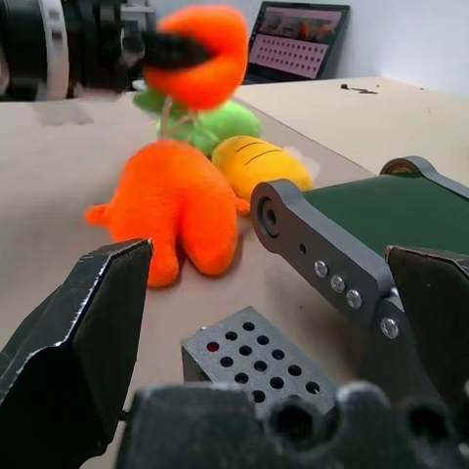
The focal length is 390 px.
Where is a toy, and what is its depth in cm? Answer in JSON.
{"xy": [173, 197], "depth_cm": 25.9}
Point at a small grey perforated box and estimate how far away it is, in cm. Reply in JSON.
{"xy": [242, 351], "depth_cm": 17.2}
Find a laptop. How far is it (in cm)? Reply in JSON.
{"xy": [294, 34], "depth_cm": 97.5}
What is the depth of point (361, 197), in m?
0.224
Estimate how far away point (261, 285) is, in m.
0.249
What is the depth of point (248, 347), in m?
0.171
